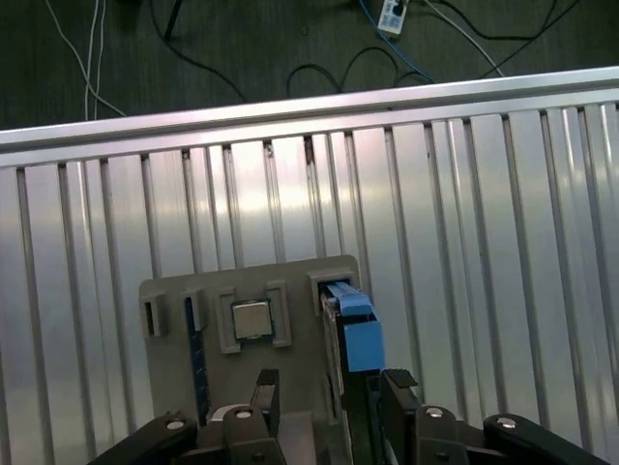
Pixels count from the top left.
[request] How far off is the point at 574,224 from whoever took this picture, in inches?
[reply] 15.0 inches.
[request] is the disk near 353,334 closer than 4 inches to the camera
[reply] Nope
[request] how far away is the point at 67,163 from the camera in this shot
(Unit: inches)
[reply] I'd say 14.5 inches.
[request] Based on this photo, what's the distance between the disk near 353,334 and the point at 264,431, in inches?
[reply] Somewhere around 4.6 inches.
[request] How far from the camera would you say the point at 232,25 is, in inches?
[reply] Its depth is about 47.8 inches.
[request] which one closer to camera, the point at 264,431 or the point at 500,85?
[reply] Should be the point at 264,431.
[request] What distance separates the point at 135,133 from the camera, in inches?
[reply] Maybe 14.7 inches.
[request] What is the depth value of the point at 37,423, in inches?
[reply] Looks like 14.2 inches.
